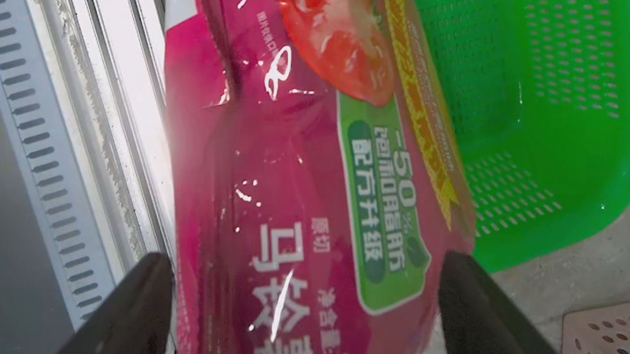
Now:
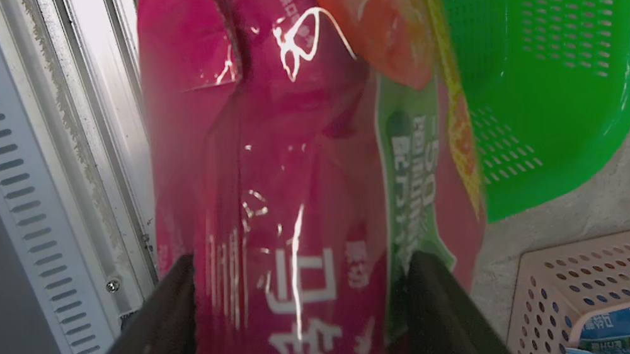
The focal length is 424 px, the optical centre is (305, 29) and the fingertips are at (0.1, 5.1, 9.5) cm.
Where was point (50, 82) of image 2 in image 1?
[97, 132]
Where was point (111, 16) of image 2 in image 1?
[150, 70]
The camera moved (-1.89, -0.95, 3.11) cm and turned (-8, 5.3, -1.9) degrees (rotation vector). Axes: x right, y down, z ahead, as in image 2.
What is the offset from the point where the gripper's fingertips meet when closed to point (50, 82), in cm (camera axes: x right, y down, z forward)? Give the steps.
In image 1: (97, 132)
Lens distortion: small, but non-square pixels can throw off triangulation
Depth by eye ≈ 29.3 cm
Right of the camera ≈ -17.6 cm
Down from the camera ≈ 3.4 cm
From the fingertips = (right, down, depth) - fingertips = (-17.6, 3.4, 29.3) - (0.1, 5.1, 9.5) = (-17.7, -1.7, 19.8) cm
If I closed now, would that point be between the fingertips? no
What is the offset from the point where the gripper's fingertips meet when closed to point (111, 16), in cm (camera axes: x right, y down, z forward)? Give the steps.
In image 1: (150, 70)
Lens distortion: small
With the camera's turn undone = (150, 70) rotated by (8, -5.3, 1.9) degrees = (104, 5)
Parallax in y = 5 - 16 = -11 px
Pixels from centre = 5 - 29 = -24 px
Depth = (focal length * move down - pixels from centre * move ahead) / parallax = (424 * (-0.95) - (-24) * 3.11) / (-11) = (-402.8 - (-74.64)) / (-11) = -328.16 / (-11) = 29.8 cm
Right of the camera = (x - centre x) * depth / focal length = (111 - 305) * 29.8 / 424 = -13.6 cm
Down from the camera = (y - centre y) * depth / focal length = (16 - 29) * 29.8 / 424 = -0.9 cm
From the fingertips = (right, down, depth) - fingertips = (-13.6, -0.9, 29.8) - (0.1, 5.1, 9.5) = (-13.7, -6.0, 20.3) cm
If I closed now, would that point be between the fingertips? no
